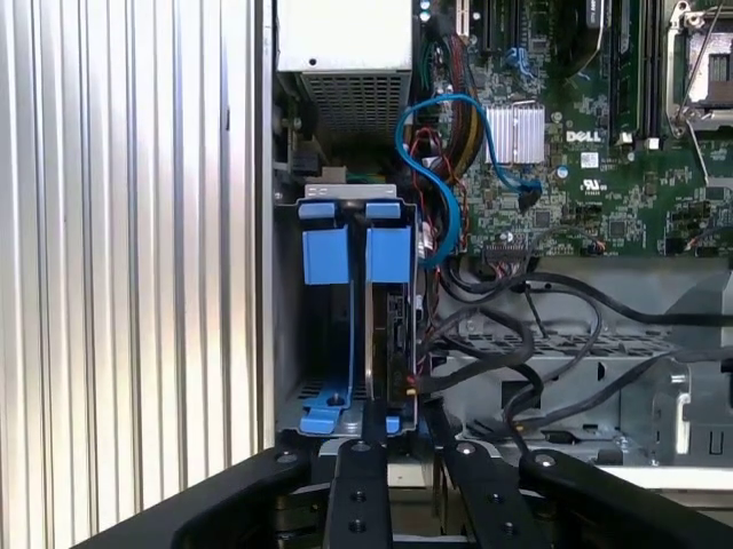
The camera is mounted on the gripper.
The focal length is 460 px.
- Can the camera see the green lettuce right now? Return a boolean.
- false
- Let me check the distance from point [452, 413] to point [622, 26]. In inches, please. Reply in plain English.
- Taking depth into account, point [452, 413] and point [622, 26] are 12.0 inches apart.
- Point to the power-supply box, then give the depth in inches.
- [345, 34], 8.1 inches
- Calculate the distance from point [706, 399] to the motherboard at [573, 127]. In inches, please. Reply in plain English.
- As the crow flies, point [706, 399] to the motherboard at [573, 127] is 8.3 inches.
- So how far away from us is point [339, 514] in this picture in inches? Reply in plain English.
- Point [339, 514] is at a depth of 3.1 inches.
